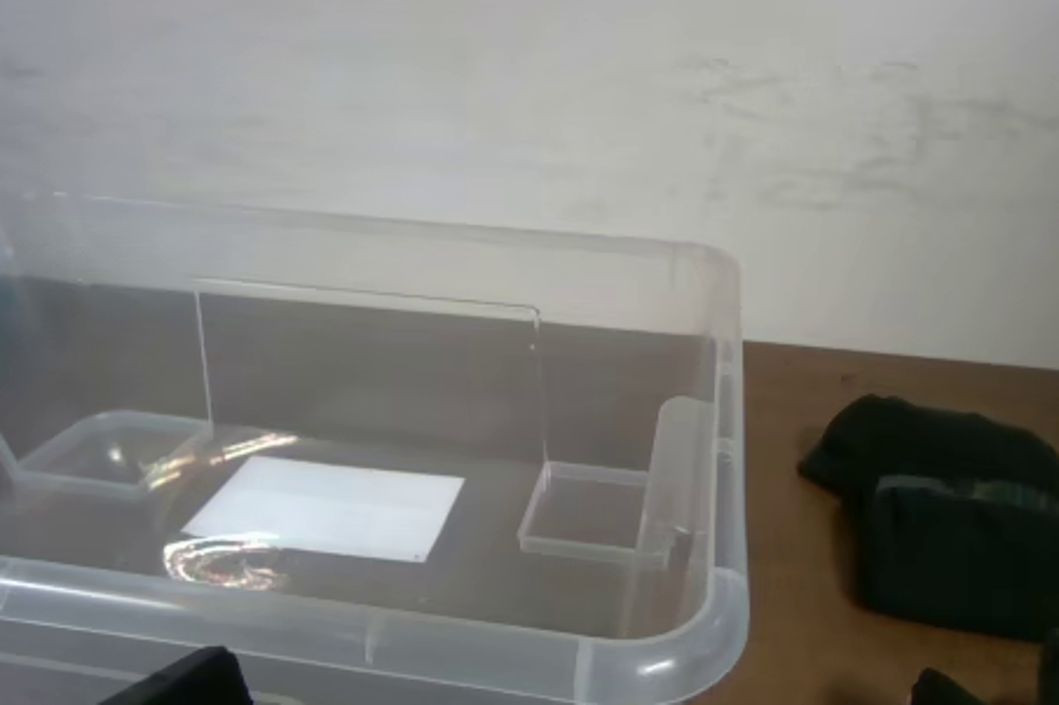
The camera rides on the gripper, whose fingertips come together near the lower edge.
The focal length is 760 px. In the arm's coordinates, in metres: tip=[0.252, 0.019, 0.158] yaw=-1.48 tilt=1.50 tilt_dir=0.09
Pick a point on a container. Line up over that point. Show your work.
Container: pixel (331, 443)
Spot straight below the gripper: below the picture
Gap right in the picture ~ -0.158 m
Gap up in the picture ~ 0.314 m
Picture right, in the arm's axes = (cos(yaw), sin(yaw)) = (cos(-1.48), sin(-1.48)) = (0.091, -0.996)
Picture up, in the arm's axes = (-sin(yaw), cos(yaw)) = (0.996, 0.091)
Move = gap right * picture right + gap up * picture up = -0.158 * (0.091, -0.996) + 0.314 * (0.996, 0.091) = (0.298, 0.186) m
Target = tip + move = (0.252, 0.019) + (0.298, 0.186) = (0.550, 0.205) m
Length of the move = sqrt(0.298**2 + 0.186**2) = 0.351 m
Lined up to begin with (within 0.02 m)? 0.351 >= 0.02, so no
